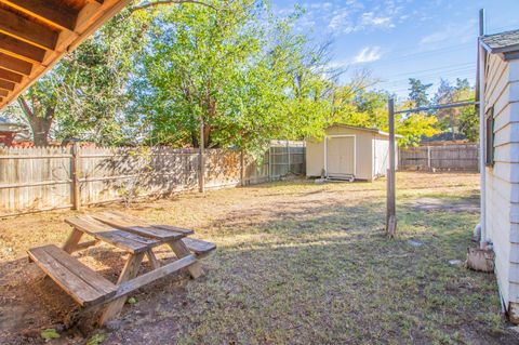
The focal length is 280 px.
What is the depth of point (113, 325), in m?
2.176
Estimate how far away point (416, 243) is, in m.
3.980
